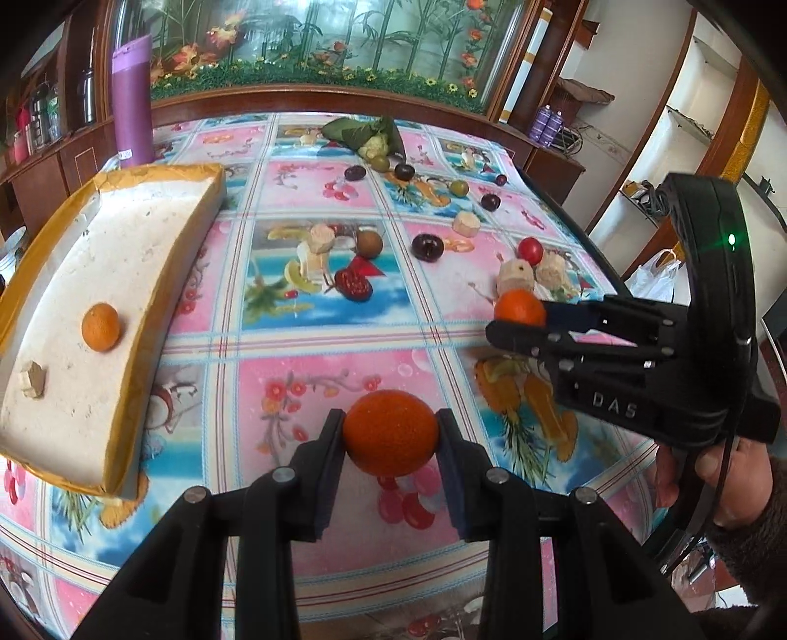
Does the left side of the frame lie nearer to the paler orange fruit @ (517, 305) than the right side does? No
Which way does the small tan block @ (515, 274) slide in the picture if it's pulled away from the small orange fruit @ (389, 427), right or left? Right
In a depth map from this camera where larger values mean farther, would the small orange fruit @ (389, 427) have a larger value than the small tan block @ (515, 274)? No
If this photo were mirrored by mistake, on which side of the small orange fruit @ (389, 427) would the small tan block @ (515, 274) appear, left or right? Left
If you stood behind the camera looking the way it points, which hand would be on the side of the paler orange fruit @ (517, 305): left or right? Right
